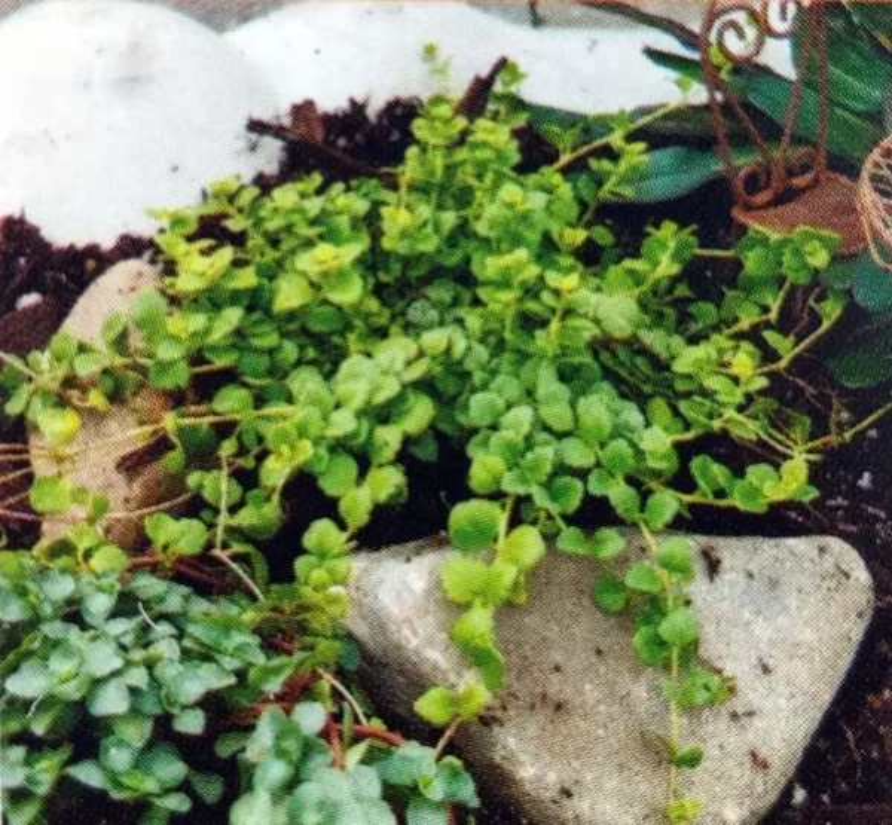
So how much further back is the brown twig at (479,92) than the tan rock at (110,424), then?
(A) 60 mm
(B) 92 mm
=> B
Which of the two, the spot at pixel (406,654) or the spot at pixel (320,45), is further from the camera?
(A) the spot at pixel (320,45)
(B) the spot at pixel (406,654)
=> A
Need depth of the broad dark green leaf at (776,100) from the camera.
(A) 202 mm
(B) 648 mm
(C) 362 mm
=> B
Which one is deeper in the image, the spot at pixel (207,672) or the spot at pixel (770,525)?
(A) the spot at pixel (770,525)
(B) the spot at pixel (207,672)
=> A
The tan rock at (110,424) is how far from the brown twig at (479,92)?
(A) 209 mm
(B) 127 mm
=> A
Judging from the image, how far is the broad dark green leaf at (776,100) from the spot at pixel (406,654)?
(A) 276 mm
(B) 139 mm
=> A
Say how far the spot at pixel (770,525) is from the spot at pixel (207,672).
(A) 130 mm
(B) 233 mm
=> B
